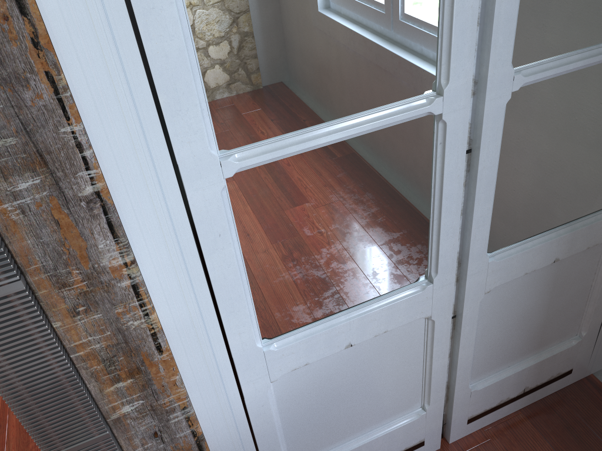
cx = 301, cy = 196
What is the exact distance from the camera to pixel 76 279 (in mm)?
795

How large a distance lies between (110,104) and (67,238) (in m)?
0.21

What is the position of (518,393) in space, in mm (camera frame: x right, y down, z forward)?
(667, 606, 1597)

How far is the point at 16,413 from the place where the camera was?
2.85 feet

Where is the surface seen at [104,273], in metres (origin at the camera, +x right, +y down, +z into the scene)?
(-0.30, 0.12, 0.81)

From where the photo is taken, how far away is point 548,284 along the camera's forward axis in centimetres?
137

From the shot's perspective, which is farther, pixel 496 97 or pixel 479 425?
pixel 479 425

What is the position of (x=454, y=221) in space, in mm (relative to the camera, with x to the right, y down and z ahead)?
(317, 51, 1073)

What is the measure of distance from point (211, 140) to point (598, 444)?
4.97ft

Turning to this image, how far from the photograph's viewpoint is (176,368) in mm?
973

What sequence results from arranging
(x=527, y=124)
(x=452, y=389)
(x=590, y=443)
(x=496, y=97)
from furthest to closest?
1. (x=590, y=443)
2. (x=452, y=389)
3. (x=527, y=124)
4. (x=496, y=97)

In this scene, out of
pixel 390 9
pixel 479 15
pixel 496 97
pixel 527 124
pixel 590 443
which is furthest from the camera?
pixel 590 443

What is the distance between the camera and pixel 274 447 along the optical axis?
1.24 meters

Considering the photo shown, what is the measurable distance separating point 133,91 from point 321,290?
55 centimetres

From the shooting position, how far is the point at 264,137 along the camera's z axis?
0.82m

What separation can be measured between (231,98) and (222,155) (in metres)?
0.09

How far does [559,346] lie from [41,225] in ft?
4.83

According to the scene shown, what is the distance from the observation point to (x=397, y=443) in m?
1.46

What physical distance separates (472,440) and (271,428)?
0.75 metres

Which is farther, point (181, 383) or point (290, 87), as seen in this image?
point (181, 383)

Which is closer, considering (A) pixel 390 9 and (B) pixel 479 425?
(A) pixel 390 9

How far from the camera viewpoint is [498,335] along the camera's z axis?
1.41 m

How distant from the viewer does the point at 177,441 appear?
1.08 metres
